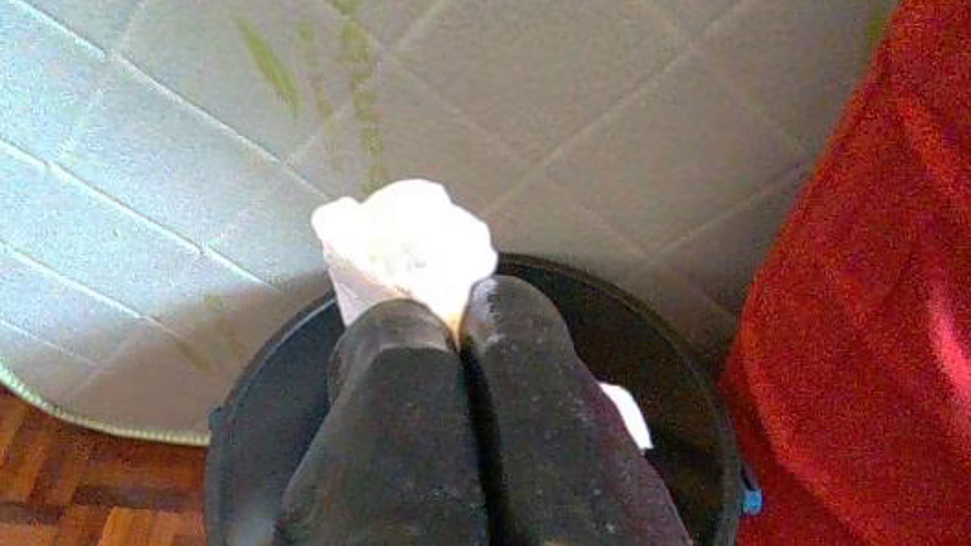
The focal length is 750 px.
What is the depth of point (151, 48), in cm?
38.7
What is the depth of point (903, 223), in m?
0.268
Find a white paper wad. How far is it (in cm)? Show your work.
Pixel: (401, 249)
Edge pixels: (333, 286), (490, 233)
Span in pixels = √((490 - 333)² + (286 - 233)²) = 166 px
True span ≈ 2.5 cm
Distance = focal length · true span / span in pixels = 750 · 2.5 / 166 = 11.3 cm
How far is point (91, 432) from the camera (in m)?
0.818
